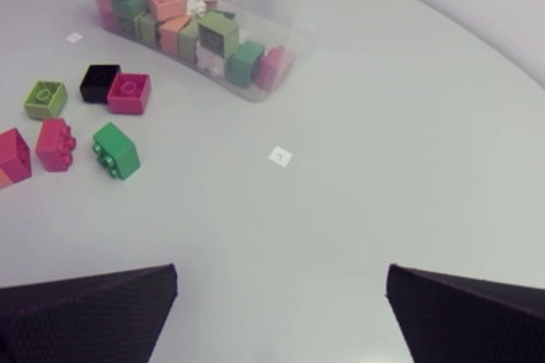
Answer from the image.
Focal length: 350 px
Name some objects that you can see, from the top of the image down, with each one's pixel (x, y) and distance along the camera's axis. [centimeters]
1. green toy block: [147, 26]; 29.8 cm
2. green toy block: [218, 34]; 26.1 cm
3. green toy block: [188, 37]; 28.4 cm
4. red toy block: [168, 41]; 30.2 cm
5. white toy block: [211, 62]; 29.7 cm
6. pink toy block: [274, 67]; 27.0 cm
7. green toy block: [239, 71]; 28.8 cm
8. pink toy block: [129, 93]; 26.7 cm
9. green toy block: [46, 100]; 24.8 cm
10. red toy block: [55, 144]; 21.8 cm
11. green toy block: [115, 152]; 22.5 cm

